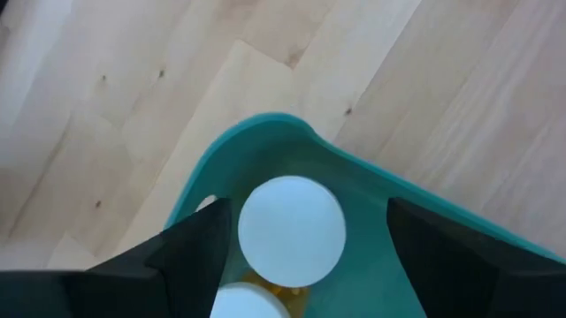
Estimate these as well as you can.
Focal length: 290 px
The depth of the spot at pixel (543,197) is 0.154 m.
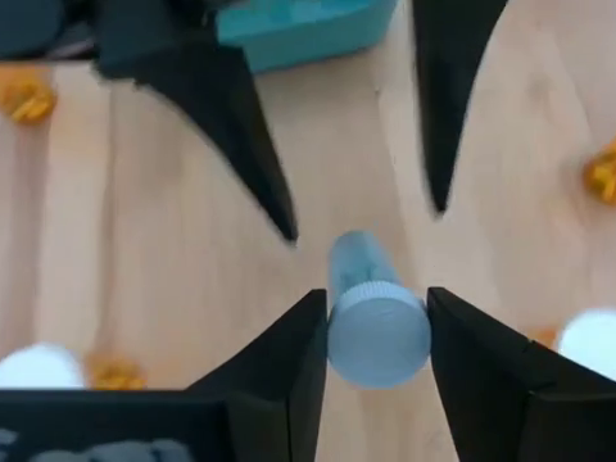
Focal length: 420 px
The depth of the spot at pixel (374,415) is 0.229 m.
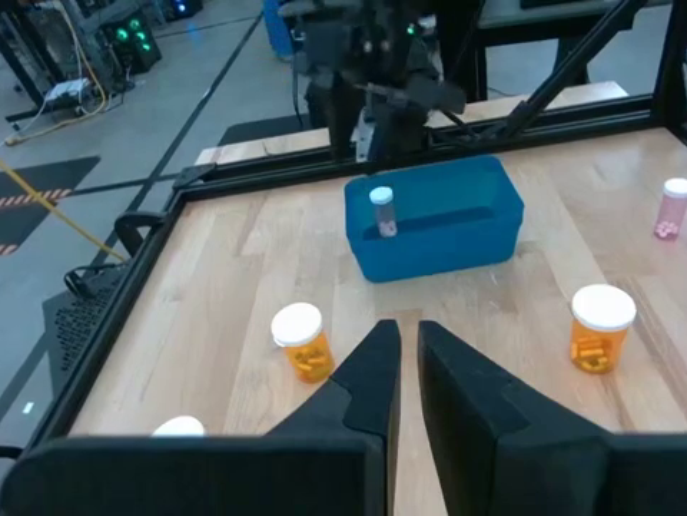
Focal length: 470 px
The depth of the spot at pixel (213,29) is 5.246 m.
